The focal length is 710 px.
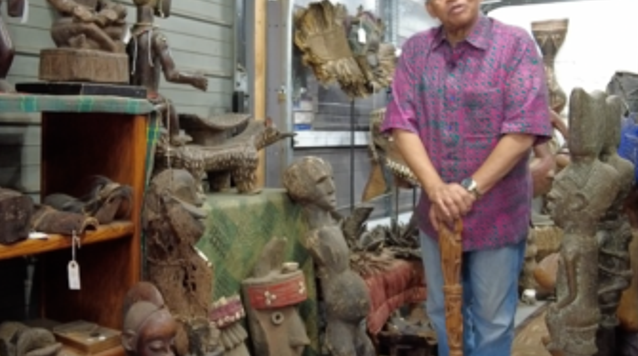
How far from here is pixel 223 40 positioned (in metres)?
4.33

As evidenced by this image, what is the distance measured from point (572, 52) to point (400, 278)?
16.2 feet

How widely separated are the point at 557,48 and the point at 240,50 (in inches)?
148

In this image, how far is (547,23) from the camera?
694cm

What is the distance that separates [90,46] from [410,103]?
1.15 m

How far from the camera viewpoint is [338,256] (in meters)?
2.98

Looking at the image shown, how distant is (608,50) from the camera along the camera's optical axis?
292 inches

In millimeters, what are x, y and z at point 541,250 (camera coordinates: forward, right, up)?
(4889, 1516, -489)

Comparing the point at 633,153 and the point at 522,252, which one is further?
the point at 522,252

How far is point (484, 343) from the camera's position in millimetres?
2367

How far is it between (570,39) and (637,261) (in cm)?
627

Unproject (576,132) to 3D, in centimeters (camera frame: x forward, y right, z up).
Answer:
(157, 57, 10)

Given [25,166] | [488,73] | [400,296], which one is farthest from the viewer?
[400,296]

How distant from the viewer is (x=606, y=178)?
1548 millimetres

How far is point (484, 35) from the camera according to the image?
2291 millimetres

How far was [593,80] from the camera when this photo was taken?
7.66 m

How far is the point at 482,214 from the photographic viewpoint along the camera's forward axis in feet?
7.53

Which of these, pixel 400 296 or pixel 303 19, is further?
pixel 303 19

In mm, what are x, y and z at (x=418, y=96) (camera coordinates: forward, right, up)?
(2405, 336, 278)

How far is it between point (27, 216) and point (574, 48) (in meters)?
6.72

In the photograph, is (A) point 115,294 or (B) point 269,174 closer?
(A) point 115,294

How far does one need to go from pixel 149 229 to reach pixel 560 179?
143 centimetres

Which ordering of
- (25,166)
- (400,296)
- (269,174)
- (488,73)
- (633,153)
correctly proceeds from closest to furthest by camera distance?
1. (633,153)
2. (488,73)
3. (25,166)
4. (400,296)
5. (269,174)
